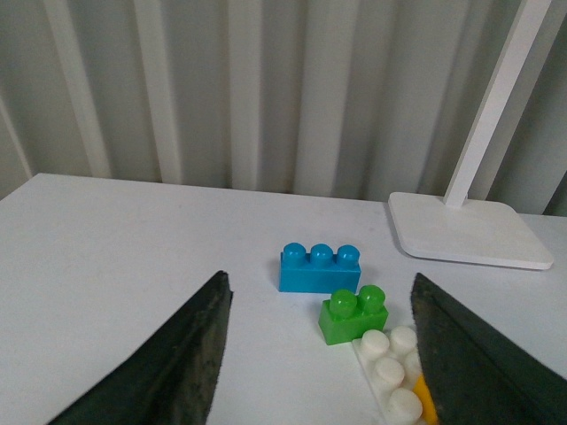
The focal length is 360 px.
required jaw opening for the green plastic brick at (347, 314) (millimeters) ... 72
